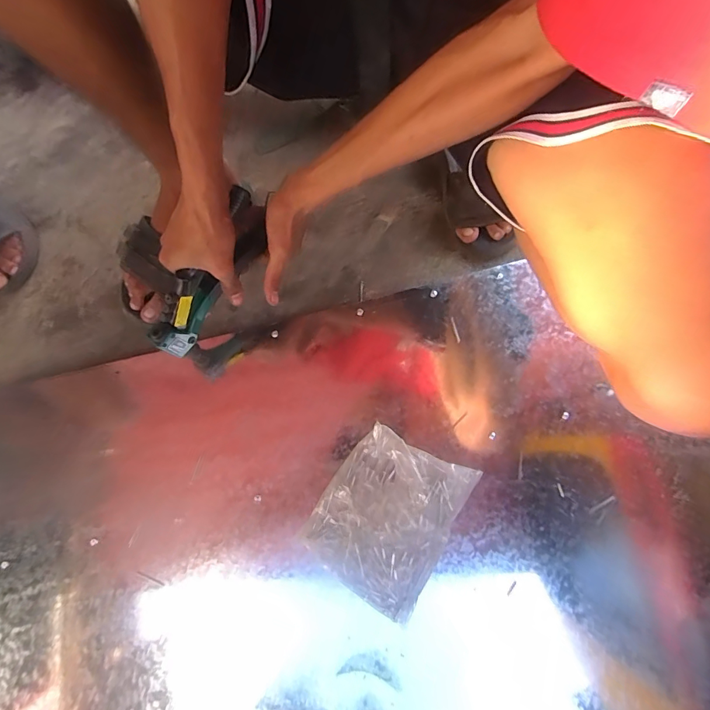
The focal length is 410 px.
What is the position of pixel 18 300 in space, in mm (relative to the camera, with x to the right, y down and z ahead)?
(-492, -79, 601)

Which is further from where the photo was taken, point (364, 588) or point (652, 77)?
point (364, 588)

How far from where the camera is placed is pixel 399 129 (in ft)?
1.174

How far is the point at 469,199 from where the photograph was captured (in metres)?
0.578

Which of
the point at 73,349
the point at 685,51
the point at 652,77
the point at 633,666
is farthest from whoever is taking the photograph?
the point at 73,349

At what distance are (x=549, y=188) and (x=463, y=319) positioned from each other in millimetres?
254

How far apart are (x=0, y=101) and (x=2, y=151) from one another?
10.9cm

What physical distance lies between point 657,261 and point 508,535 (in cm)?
35.1

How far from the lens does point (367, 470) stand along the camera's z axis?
0.497m

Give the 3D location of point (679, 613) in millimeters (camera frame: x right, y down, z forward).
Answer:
(362, 289, 458)

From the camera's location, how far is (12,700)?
43.9 cm

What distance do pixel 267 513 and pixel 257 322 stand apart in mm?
261

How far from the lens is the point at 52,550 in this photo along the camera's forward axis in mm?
479

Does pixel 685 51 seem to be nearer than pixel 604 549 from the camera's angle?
Yes

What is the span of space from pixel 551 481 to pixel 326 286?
0.393 metres

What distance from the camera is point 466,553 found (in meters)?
0.478

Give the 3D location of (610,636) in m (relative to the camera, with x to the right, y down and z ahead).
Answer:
(0.280, 0.308, 0.450)

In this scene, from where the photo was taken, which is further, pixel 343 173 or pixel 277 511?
pixel 277 511

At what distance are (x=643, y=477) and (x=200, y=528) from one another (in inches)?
21.08

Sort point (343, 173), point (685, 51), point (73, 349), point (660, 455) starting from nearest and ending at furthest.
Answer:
point (685, 51), point (343, 173), point (660, 455), point (73, 349)

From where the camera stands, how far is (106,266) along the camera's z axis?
618mm

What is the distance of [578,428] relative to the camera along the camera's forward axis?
1.672ft

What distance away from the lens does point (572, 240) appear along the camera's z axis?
0.299 m
